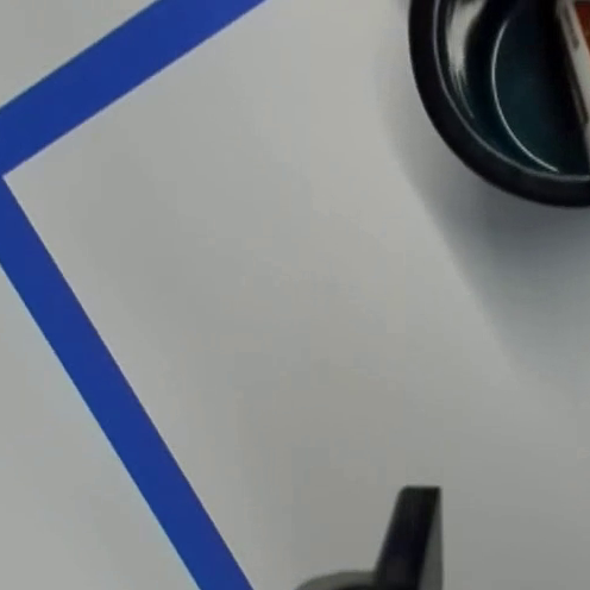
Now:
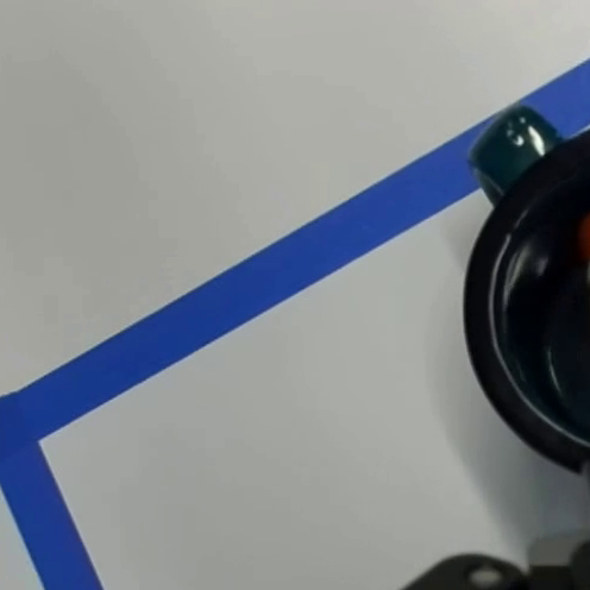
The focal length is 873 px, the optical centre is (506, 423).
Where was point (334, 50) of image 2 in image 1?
out of view
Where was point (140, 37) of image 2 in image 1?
out of view
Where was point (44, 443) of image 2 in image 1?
[9, 178]
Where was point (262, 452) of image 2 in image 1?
[226, 189]
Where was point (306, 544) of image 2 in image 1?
[276, 277]
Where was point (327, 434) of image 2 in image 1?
[288, 171]
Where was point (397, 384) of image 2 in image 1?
[354, 121]
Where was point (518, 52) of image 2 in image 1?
out of view
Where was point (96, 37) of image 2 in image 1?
out of view
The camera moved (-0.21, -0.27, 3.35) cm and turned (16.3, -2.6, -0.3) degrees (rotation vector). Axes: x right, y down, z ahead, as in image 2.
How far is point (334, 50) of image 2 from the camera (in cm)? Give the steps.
Same point in image 1: out of view, so can't triangulate
Depth by eye ~ 35.5 cm
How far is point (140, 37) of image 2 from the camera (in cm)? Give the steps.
Same point in image 1: out of view, so can't triangulate
Depth by eye ~ 37.0 cm
